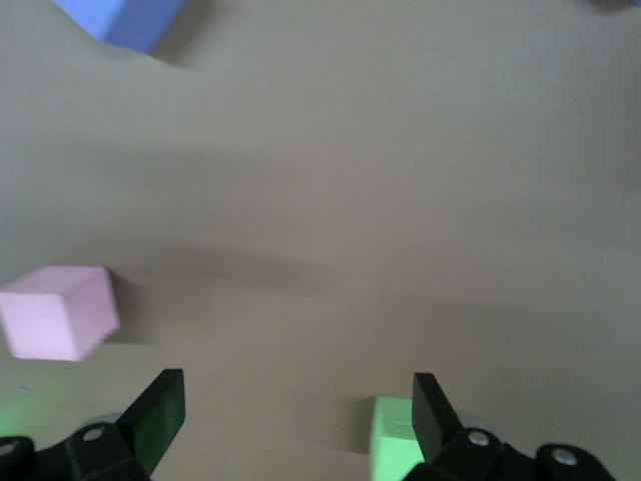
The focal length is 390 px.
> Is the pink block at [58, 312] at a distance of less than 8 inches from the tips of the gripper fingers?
no
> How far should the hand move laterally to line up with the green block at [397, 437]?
right by 2.8 inches
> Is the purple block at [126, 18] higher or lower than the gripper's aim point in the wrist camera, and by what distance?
up by 7.9 inches
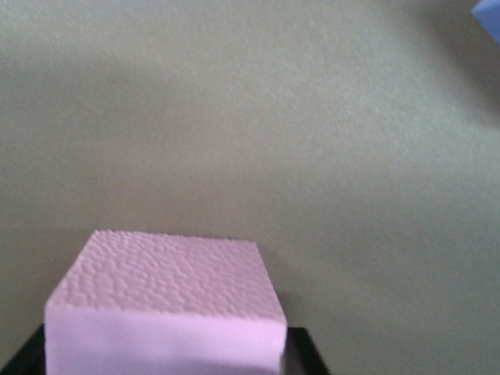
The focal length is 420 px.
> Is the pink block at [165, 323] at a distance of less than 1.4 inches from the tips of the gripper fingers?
no
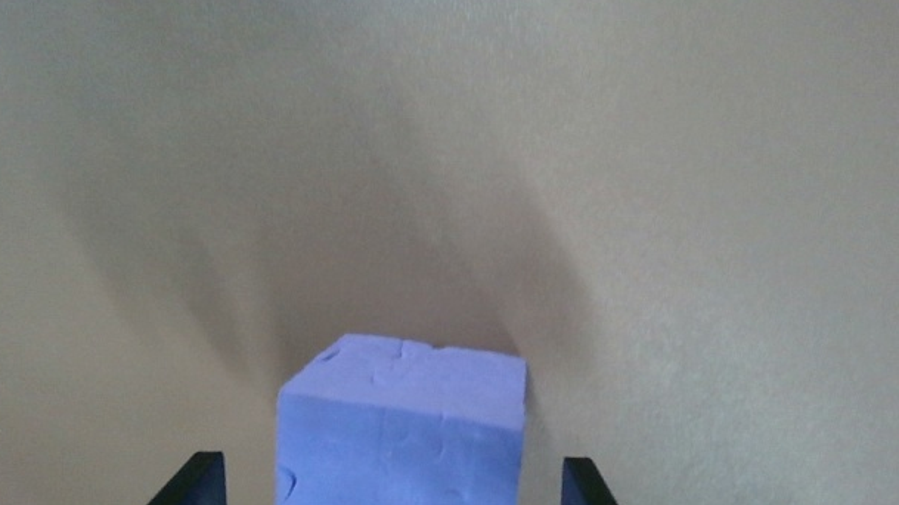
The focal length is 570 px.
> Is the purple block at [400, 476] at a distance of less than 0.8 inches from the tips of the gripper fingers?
no
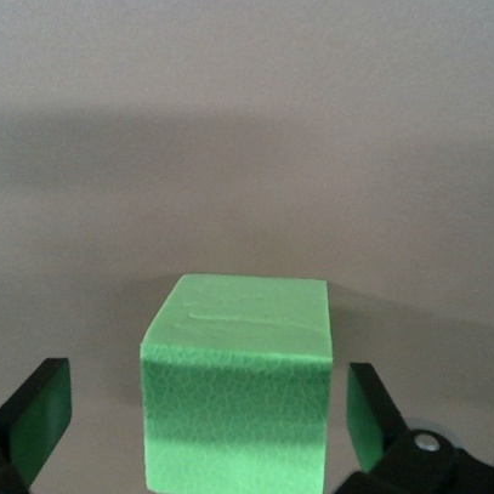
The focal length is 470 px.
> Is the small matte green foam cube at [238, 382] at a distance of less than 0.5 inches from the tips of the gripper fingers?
no
